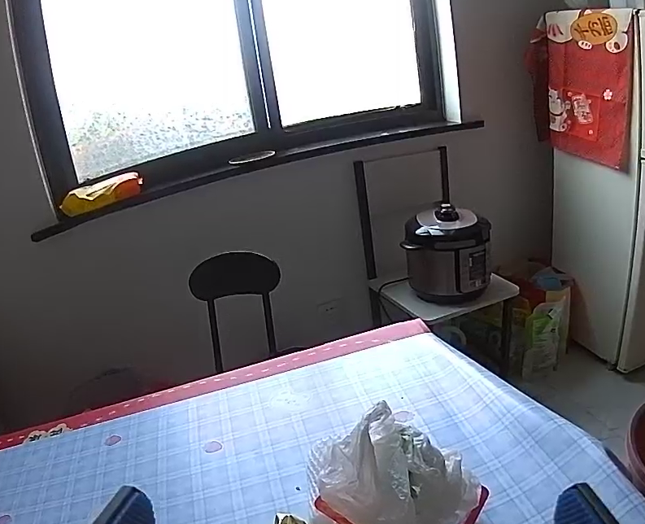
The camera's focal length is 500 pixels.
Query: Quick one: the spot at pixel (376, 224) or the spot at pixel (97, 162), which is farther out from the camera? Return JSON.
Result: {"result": "spot at pixel (376, 224)"}
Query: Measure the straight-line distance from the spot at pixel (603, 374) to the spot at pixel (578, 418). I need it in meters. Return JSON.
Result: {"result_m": 0.3}
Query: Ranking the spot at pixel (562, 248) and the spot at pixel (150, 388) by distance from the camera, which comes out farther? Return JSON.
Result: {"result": "spot at pixel (562, 248)"}
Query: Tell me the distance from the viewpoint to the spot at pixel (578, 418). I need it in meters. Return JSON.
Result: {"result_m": 1.5}
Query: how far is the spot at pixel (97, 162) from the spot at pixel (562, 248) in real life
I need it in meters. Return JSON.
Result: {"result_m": 1.7}
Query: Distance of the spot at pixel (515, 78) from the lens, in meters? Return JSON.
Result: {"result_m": 1.8}
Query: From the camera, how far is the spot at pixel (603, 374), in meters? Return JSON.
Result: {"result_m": 1.7}
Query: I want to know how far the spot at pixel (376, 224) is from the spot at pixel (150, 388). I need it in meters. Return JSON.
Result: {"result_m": 0.9}
